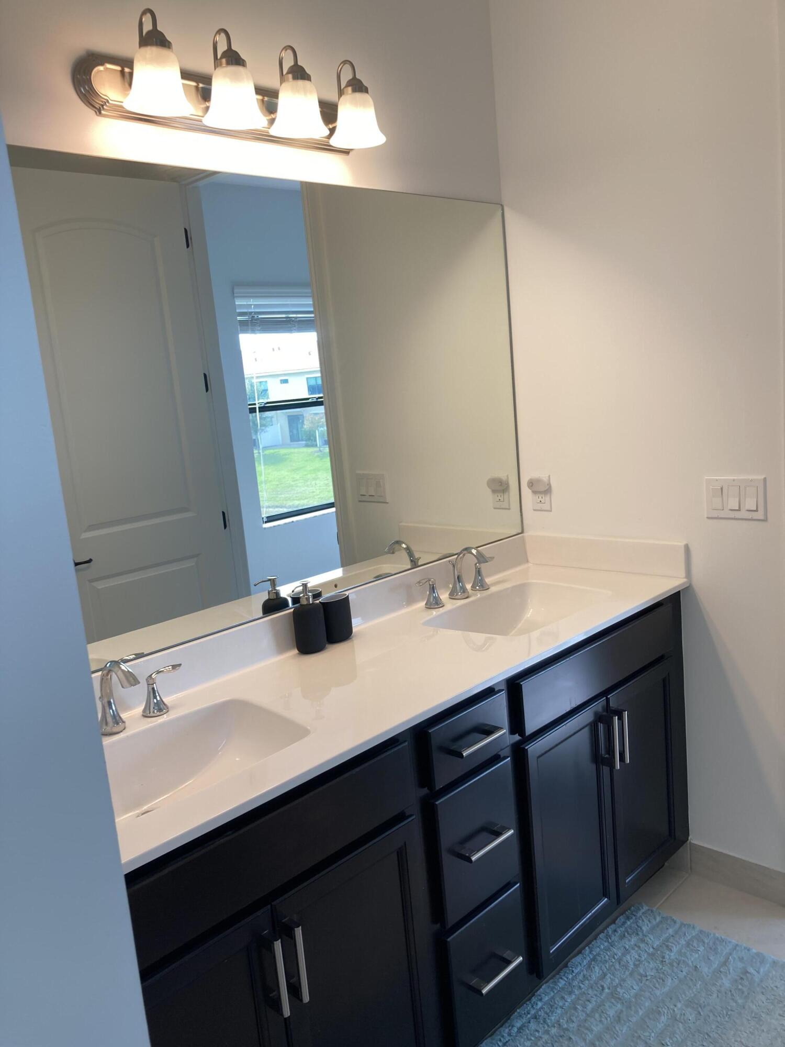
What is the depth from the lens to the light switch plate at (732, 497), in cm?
224.9
